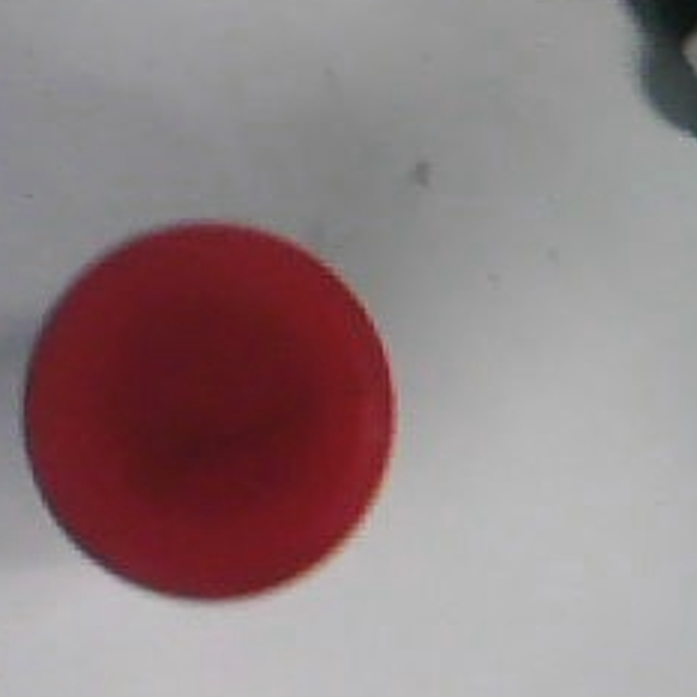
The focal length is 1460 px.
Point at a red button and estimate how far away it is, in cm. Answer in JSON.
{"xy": [210, 381], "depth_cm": 15.5}
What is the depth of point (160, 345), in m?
0.16
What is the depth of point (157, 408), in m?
0.15
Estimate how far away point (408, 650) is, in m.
0.23
